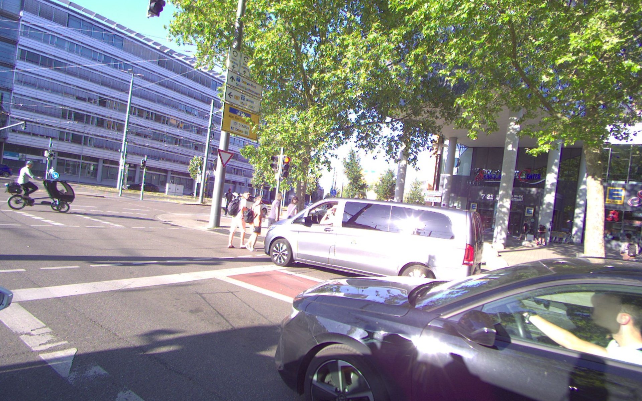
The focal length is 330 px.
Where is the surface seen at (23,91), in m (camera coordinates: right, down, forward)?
(-41.94, -16.00, 46.24)

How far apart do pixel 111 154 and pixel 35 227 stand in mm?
54613

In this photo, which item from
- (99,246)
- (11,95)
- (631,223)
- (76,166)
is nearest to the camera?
(99,246)

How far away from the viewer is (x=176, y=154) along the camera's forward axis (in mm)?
64709

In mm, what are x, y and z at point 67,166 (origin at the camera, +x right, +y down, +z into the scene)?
(-42859, -6936, 55445)

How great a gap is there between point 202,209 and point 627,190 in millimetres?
38415

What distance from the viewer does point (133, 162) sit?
5823 cm

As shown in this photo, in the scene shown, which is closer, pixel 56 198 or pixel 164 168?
pixel 56 198

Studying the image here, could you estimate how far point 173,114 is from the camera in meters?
63.3

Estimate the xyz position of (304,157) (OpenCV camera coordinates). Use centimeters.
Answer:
(-96, -265, 1748)

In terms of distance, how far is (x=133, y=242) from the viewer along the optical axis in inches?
349

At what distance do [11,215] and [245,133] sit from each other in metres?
8.79

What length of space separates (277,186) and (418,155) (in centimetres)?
976

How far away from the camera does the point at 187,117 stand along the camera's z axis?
66.0 metres

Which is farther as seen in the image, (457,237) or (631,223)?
(631,223)

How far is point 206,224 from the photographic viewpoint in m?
15.9

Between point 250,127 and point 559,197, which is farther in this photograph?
point 559,197

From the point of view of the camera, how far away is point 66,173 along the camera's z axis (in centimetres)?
5536

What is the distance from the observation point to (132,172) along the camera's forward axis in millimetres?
59749

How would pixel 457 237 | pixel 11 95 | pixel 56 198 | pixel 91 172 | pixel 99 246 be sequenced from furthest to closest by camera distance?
pixel 91 172 > pixel 11 95 > pixel 56 198 > pixel 99 246 > pixel 457 237

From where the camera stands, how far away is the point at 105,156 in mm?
54652

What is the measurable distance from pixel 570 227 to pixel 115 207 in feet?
129

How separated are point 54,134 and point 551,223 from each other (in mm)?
63990
